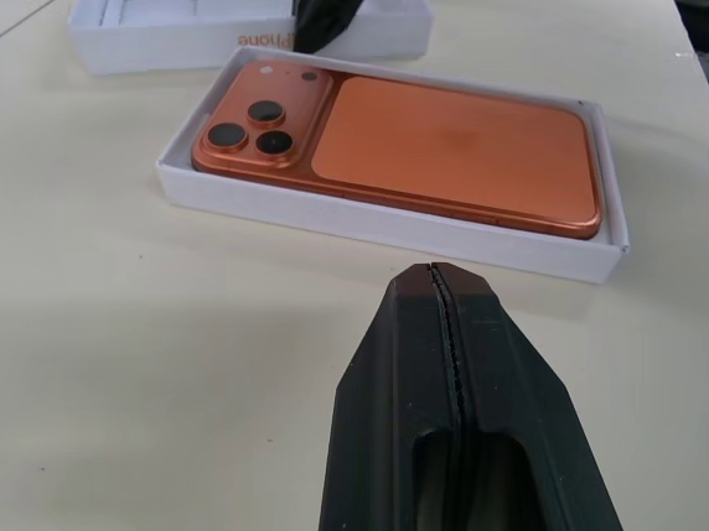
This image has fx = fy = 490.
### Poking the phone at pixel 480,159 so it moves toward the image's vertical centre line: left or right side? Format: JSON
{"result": "right"}

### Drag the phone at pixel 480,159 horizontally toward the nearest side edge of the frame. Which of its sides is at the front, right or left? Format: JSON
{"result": "right"}

